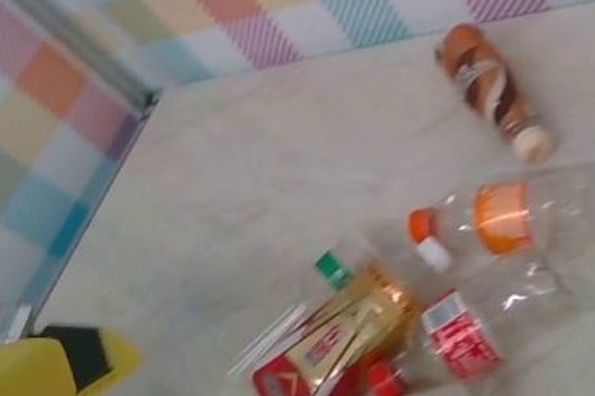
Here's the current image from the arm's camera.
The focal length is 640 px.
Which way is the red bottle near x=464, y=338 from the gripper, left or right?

right

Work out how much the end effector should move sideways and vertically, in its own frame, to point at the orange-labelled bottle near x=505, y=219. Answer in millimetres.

It's 95 mm right and 202 mm down in the gripper's frame.

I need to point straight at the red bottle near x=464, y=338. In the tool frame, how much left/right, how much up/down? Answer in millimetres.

The sideways and vertical offset from the gripper's axis to the red bottle near x=464, y=338 is 59 mm right and 251 mm down.

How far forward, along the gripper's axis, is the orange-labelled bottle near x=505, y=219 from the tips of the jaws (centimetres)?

Estimated 33.5 cm.

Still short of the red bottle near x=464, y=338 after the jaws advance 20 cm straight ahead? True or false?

True.

